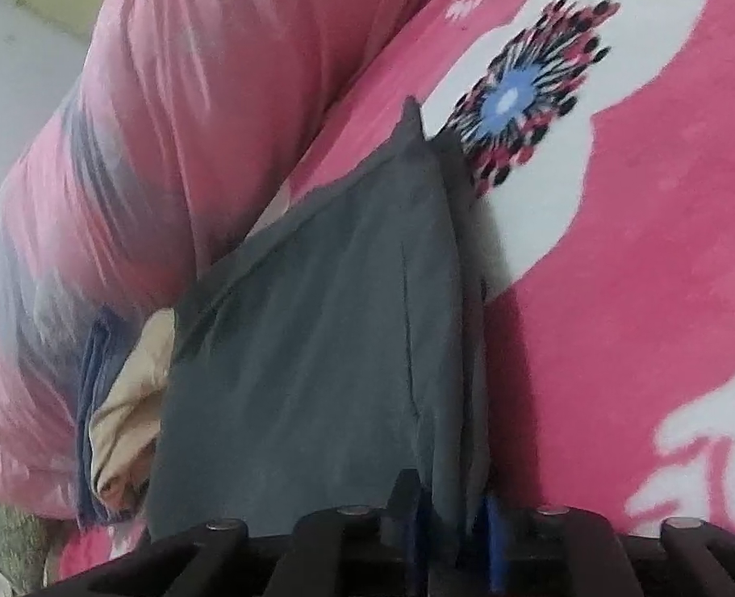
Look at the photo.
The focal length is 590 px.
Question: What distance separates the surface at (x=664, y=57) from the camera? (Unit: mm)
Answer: 193 millimeters

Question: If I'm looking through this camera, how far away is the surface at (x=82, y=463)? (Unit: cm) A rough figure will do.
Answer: 61 centimeters

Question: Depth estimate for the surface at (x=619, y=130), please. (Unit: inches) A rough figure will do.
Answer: 8 inches

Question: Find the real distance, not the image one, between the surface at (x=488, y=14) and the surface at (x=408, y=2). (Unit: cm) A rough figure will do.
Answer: 16 centimeters

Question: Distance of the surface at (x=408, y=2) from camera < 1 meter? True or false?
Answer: true

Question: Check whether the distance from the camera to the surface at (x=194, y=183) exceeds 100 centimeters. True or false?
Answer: false

